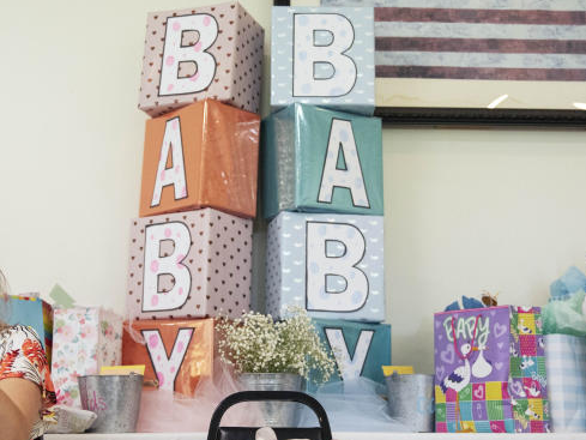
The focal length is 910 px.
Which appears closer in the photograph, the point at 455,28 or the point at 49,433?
the point at 49,433

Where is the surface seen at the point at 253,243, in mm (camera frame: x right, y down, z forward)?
(-128, 77, 2913)

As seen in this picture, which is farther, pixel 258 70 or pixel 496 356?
pixel 258 70

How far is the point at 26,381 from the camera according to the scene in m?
1.63

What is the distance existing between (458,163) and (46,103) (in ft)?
4.56

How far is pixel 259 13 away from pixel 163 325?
1.17 m

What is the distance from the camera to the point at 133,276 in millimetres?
2639

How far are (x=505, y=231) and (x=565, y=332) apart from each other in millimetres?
627

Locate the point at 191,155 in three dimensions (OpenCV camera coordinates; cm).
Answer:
(-29, -19, 261)

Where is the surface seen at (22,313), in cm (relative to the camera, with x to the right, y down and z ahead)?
(-71, 25, 236)

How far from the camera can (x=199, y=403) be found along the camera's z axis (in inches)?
91.7

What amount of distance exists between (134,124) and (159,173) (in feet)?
1.22

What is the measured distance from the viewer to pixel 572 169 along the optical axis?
312 cm

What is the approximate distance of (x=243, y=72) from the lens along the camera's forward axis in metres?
2.75

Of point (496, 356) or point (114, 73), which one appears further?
point (114, 73)

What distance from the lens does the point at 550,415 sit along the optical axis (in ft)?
7.86

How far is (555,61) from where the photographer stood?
311cm

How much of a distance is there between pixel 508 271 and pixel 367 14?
97 cm

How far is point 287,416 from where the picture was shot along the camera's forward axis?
7.21 ft

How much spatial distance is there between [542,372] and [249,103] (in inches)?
45.6

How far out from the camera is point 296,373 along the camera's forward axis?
2.34 m
